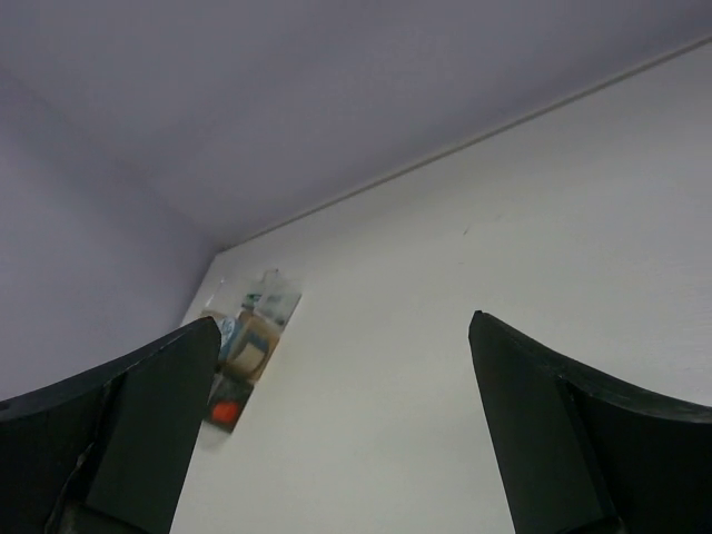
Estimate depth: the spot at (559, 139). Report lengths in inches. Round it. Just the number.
23
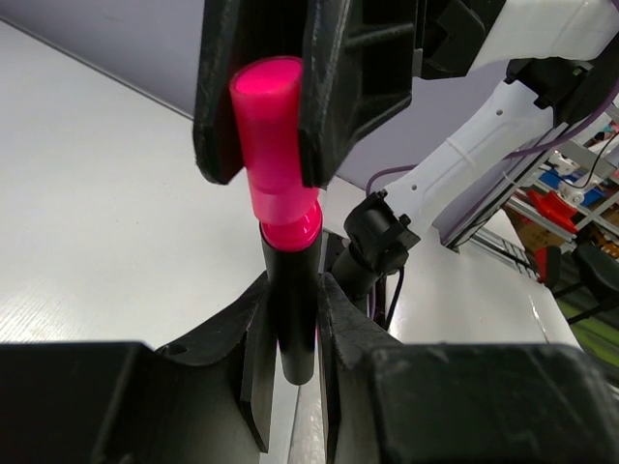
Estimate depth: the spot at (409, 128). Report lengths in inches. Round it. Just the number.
28
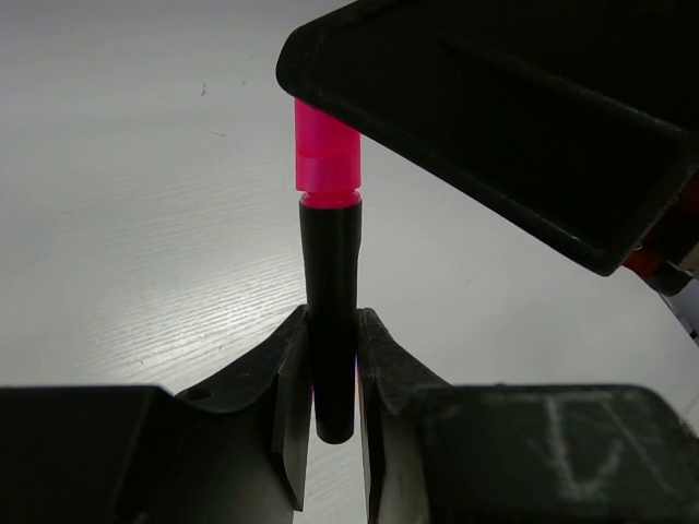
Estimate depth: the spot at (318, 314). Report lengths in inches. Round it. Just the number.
5
